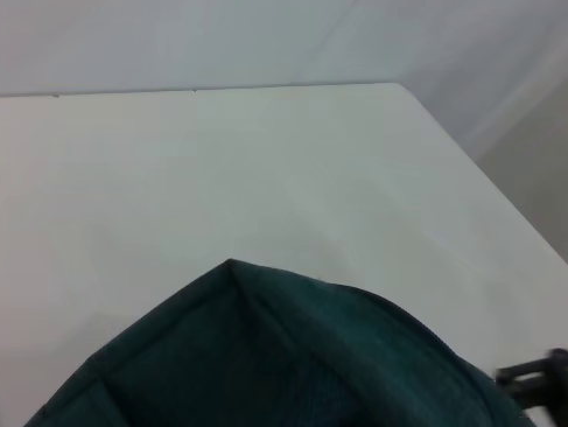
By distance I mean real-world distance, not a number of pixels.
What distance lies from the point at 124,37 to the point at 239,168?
13.4 centimetres

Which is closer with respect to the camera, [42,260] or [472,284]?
[42,260]

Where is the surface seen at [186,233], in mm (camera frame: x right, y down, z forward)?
(-62, 13, 449)

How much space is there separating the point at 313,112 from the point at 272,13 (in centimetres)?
15.4

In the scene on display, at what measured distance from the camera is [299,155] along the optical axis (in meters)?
0.600

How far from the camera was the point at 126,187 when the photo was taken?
44.3 centimetres

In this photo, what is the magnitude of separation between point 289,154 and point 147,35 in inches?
6.87

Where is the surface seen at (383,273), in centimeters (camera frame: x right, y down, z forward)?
(7.8, 4.7, 56.0)

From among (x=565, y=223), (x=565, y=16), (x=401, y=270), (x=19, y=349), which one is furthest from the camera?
(x=565, y=223)

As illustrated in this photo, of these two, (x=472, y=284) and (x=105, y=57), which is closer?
(x=105, y=57)

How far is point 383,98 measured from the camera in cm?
79.8

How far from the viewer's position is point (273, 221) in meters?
0.515

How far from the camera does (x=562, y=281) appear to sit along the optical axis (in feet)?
2.503

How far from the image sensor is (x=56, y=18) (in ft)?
1.293

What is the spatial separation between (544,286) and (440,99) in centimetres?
36.7

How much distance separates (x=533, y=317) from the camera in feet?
2.188

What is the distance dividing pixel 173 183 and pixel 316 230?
12.5 cm

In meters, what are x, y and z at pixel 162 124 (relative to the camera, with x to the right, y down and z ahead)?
(-0.088, -0.065, 0.511)

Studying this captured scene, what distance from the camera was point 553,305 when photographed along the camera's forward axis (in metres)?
0.711

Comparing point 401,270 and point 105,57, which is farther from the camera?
point 401,270

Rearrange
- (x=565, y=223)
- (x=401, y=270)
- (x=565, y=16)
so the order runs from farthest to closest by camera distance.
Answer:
(x=565, y=223), (x=565, y=16), (x=401, y=270)

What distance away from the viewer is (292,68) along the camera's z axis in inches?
25.03

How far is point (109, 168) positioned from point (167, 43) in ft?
0.330
